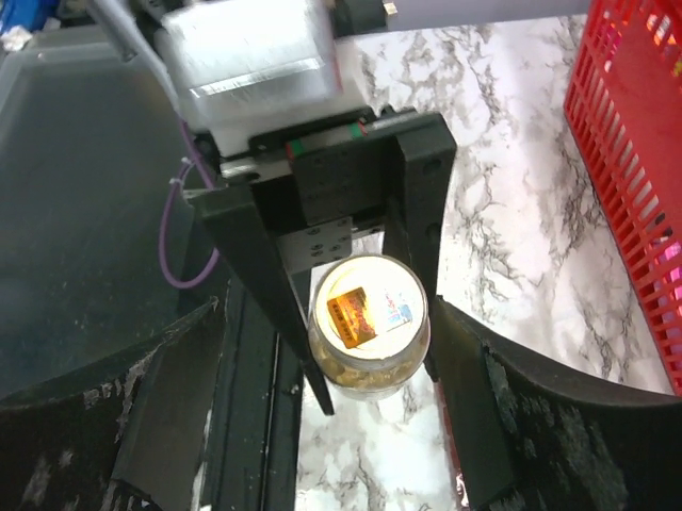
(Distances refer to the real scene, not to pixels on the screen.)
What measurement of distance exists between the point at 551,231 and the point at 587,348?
5.21 inches

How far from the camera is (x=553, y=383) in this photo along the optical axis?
0.08 meters

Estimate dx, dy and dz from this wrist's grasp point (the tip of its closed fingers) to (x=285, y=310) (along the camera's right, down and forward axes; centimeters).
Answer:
(-1.9, 0.3, 3.0)

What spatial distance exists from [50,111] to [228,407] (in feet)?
1.88

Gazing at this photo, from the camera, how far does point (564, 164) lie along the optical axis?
1.634 feet

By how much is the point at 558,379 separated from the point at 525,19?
68.3cm

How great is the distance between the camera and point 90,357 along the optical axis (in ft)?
1.61

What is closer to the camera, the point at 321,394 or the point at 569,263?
the point at 321,394

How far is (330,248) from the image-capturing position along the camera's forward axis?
0.22m

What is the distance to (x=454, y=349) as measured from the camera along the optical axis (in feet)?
0.39

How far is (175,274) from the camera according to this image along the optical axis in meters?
0.52

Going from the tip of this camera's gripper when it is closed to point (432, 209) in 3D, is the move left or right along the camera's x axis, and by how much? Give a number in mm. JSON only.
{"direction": "right", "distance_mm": 42}

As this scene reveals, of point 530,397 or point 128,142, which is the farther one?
point 128,142

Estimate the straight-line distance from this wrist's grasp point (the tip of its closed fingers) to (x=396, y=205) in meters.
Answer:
0.06

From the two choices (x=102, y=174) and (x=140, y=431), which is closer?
(x=140, y=431)

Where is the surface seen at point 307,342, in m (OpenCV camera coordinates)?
(-0.016, 0.038, 0.186)

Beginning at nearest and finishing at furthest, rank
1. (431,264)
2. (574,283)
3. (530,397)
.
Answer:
(530,397)
(431,264)
(574,283)

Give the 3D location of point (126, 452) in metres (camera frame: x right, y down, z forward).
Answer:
(-0.043, 0.038, 0.081)

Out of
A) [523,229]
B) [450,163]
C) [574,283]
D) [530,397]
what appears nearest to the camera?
[530,397]

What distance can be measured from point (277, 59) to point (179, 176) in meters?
0.52

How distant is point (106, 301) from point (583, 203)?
0.58m

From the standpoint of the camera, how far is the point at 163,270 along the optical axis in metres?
0.51

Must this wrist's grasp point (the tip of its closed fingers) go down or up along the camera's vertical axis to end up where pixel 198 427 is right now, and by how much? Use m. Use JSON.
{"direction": "down", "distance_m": 0.030}

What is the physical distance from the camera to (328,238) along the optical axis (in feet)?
0.69

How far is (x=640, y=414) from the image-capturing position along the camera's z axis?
0.148 ft

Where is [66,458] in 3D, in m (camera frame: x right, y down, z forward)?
(-0.043, 0.031, 0.064)

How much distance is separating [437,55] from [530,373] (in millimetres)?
605
